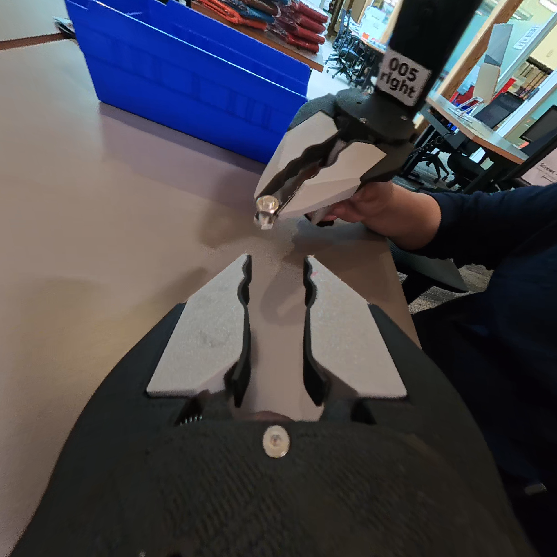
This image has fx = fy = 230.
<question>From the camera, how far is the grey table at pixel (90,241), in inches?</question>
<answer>I'd estimate 7.6 in.</answer>
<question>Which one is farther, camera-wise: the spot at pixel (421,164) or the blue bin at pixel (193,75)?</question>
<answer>The spot at pixel (421,164) is the more distant one.</answer>
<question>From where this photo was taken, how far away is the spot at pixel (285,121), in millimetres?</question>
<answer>It's 310 mm away.</answer>
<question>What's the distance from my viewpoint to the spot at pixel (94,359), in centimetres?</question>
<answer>Estimated at 14.7 cm.</answer>
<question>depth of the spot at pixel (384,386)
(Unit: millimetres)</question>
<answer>Somewhere near 65 mm.</answer>
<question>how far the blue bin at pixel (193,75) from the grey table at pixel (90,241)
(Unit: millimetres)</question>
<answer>approx 236 mm</answer>
